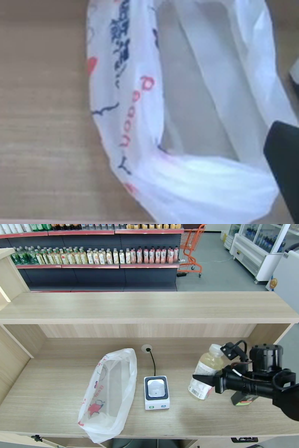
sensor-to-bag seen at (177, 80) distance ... 56.5 centimetres
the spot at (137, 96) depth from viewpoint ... 41.5 centimetres
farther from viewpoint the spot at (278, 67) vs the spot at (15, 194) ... The spot at (278, 67)
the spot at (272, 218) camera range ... 47.9 centimetres
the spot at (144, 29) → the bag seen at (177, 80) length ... 12.0 centimetres
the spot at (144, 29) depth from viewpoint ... 45.8 centimetres
